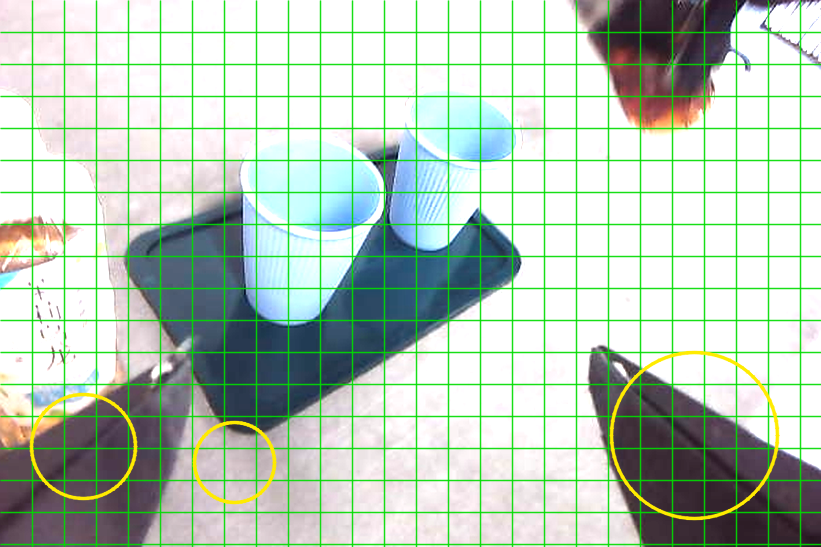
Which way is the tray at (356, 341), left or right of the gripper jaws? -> left
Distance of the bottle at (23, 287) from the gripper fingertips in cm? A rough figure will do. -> 16
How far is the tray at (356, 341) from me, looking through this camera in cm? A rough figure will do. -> 42
